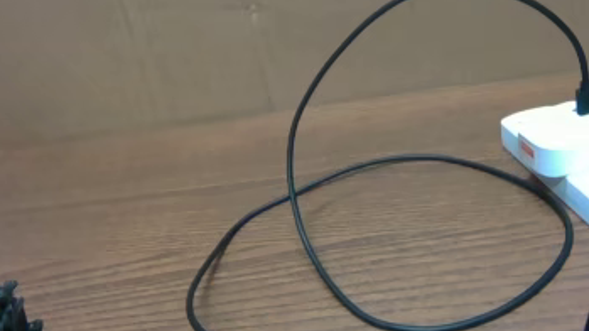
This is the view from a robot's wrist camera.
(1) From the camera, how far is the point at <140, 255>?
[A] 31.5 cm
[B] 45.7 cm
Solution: B
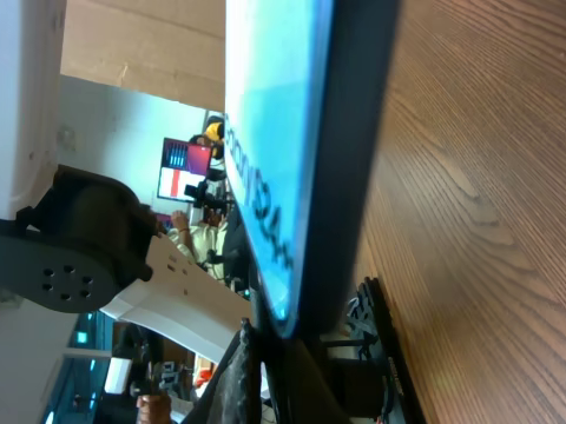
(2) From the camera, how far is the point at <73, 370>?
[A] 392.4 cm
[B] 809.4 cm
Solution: A
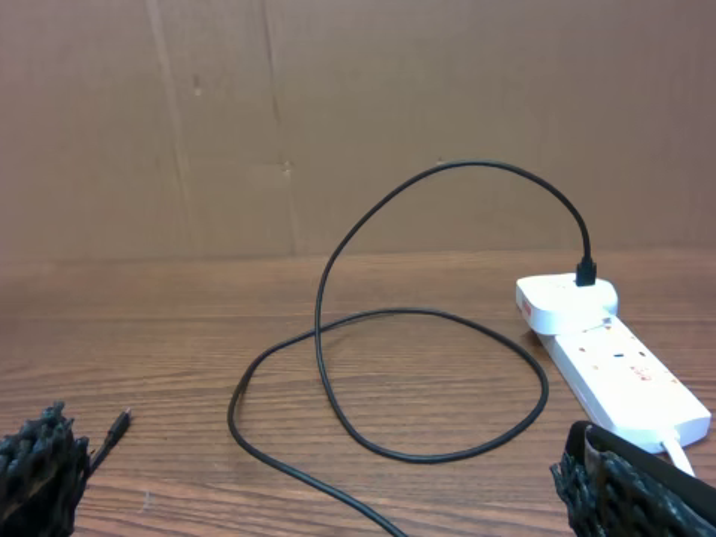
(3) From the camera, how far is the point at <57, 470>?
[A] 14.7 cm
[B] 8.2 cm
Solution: B
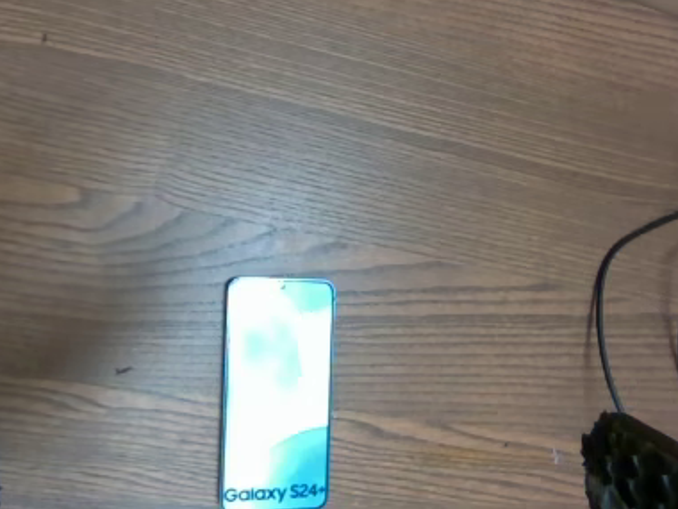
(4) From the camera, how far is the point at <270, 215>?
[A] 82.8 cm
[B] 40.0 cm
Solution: B
